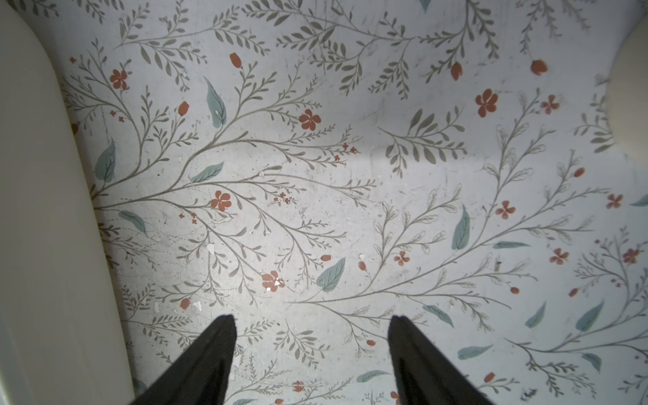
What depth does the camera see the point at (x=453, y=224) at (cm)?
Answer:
Its depth is about 18.4 centimetres.
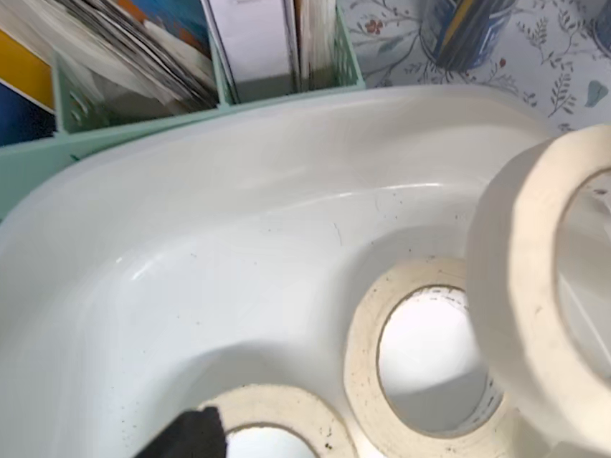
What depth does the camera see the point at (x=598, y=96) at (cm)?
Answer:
Its depth is about 37.1 centimetres.
